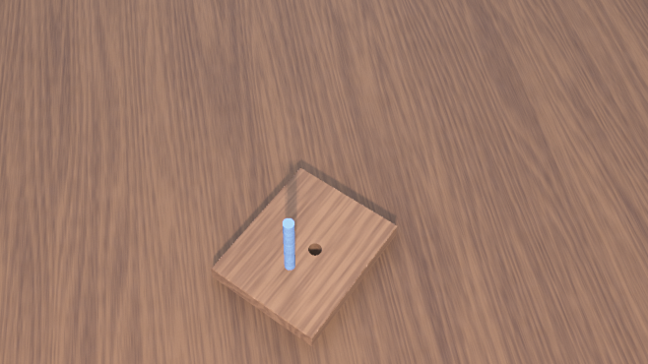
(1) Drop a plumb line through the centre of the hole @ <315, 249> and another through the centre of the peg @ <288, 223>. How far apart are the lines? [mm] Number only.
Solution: 17
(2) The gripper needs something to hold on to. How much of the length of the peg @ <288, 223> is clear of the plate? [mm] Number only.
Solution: 46
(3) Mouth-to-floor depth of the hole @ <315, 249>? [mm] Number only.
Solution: 8
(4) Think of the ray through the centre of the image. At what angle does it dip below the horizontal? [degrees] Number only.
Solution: 57
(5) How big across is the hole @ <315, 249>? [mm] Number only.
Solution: 8
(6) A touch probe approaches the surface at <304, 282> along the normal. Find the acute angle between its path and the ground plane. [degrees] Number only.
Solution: 90
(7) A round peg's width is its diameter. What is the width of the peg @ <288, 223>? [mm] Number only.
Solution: 6
